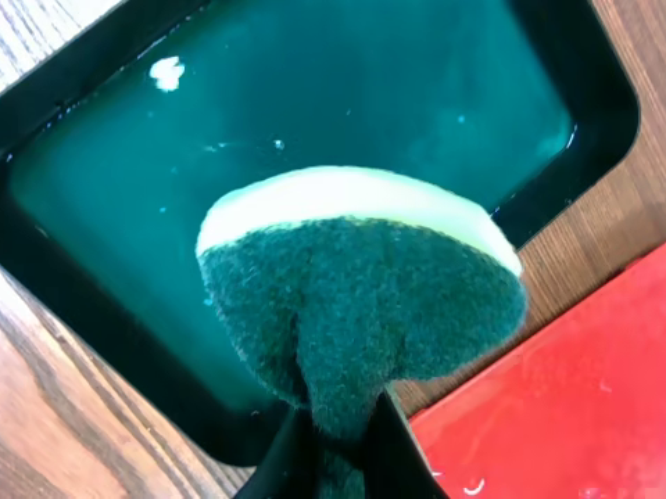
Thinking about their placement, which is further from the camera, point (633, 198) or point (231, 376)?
point (633, 198)

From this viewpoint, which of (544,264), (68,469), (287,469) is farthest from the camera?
(544,264)

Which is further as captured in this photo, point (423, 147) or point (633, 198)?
point (633, 198)

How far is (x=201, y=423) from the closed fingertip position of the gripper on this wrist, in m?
0.15

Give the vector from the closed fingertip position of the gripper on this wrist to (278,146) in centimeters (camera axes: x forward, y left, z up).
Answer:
(13.0, 2.9, 8.5)

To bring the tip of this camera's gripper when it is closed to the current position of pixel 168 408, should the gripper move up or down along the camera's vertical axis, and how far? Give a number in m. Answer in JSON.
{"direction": "down", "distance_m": 0.037}

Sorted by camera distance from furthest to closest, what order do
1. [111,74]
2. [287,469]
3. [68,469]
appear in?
[68,469] → [111,74] → [287,469]

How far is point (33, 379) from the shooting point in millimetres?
223

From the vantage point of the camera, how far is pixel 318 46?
22.0cm

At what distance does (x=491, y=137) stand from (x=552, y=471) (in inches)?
8.87

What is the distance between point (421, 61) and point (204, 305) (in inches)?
6.59

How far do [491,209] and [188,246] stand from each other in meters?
0.17

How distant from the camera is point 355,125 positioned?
0.23 meters

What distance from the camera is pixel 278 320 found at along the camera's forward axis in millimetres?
75

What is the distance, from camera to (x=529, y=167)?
0.25 m

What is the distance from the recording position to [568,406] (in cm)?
28.8

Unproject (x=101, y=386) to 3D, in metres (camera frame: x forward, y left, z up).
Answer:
(0.230, 0.117, -0.069)

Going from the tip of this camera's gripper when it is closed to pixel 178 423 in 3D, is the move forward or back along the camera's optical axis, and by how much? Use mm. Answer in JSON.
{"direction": "forward", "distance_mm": 104}

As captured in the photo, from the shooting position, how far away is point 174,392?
217 millimetres

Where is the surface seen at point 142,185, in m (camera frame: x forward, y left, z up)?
(0.215, 0.090, 0.030)

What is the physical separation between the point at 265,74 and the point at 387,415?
185mm

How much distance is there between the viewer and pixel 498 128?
0.25 m

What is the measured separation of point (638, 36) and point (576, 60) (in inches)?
2.69

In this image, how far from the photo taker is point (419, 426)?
0.27 metres

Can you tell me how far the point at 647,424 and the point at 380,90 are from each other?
293 millimetres

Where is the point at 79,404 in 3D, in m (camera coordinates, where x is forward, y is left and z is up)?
(0.229, 0.128, -0.078)

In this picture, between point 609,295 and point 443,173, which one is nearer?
point 443,173
